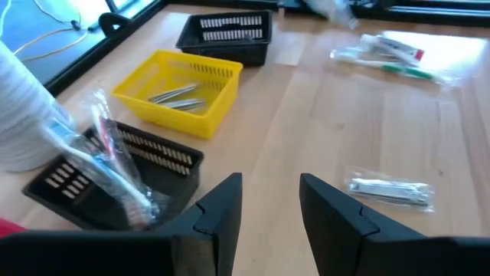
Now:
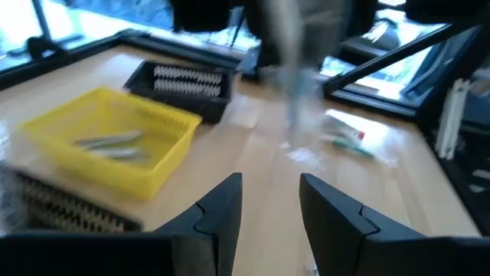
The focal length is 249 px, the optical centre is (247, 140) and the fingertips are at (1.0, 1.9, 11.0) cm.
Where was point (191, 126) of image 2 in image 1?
[235, 73]
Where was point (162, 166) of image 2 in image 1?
[214, 111]
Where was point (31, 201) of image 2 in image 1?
[129, 144]
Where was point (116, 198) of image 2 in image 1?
[186, 138]
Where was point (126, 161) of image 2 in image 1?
[188, 109]
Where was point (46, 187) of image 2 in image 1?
[136, 135]
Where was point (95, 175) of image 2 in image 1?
[168, 122]
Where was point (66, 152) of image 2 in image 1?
[145, 108]
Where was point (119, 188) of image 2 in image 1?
[185, 131]
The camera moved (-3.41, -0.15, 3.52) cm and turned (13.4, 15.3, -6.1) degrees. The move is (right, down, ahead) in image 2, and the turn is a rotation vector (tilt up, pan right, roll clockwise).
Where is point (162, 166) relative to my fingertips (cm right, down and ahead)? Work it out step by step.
Same point in image 1: (214, 111)
Lens distortion: small
Corrected for the turn = (214, 111) rotated by (-13.4, -15.3, 6.1) degrees = (142, 162)
Disparity in x = 142 - 162 = -20 px
Pixels from centre = 142 - 247 = -105 px
Depth = (focal length × move right - pixels from centre × move ahead) / disparity = (249 × (-3.41) - (-105) × 3.52) / (-20) = (-849.09 - (-369.6)) / (-20) = -479.49 / (-20) = 24.0 cm
Right of the camera = (x - centre x) × depth / focal length = (162 - 247) × 24.0 / 249 = -8.2 cm
Down from the camera = (y - centre y) × depth / focal length = (166 - 140) × 24.0 / 249 = 2.5 cm
Offset = (right, down, depth) - fingertips = (-8.2, 2.5, 24.0) - (1.0, 1.9, 11.0) = (-9.2, 0.6, 13.0) cm
Is that point where the fingertips would close? no
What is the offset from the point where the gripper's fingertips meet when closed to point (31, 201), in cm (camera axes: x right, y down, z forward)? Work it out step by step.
Same point in image 1: (129, 144)
Lens distortion: small
Corrected for the turn = (129, 144) rotated by (-13.4, -15.3, 6.1) degrees = (25, 191)
Disparity in y = 191 - 201 = -10 px
Pixels from centre = 191 - 140 = 51 px
Depth = (focal length × move down - pixels from centre × move ahead) / disparity = (249 × (-0.15) - 51 × 3.52) / (-10) = (-37.35 - 179.52) / (-10) = -216.87 / (-10) = 21.7 cm
Right of the camera ≈ -19.1 cm
Down from the camera ≈ 5.4 cm
Offset = (right, down, depth) - fingertips = (-19.1, 5.4, 21.7) - (1.0, 1.9, 11.0) = (-20.1, 3.5, 10.7) cm
Is that point where the fingertips would close? no
